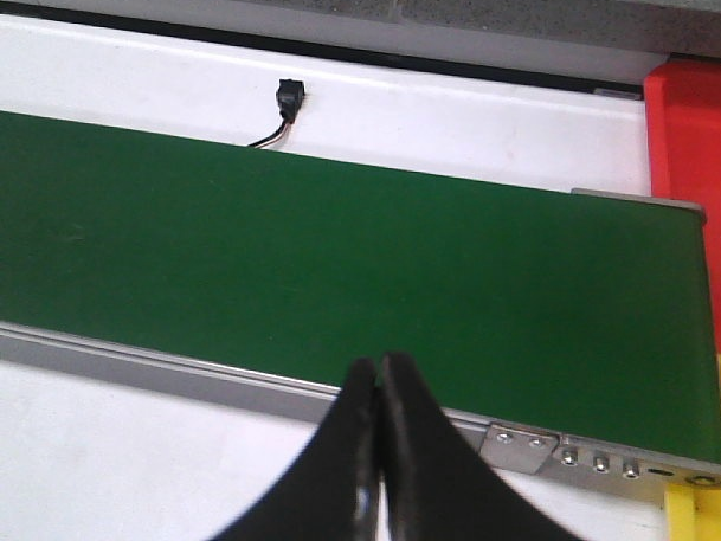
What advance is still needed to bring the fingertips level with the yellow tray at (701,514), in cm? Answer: 15.0 centimeters
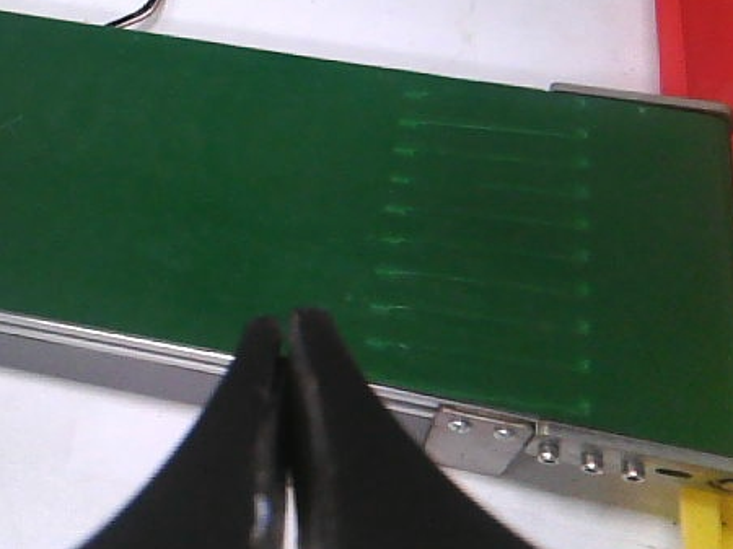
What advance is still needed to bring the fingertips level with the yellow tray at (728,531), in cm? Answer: 15.0 centimeters
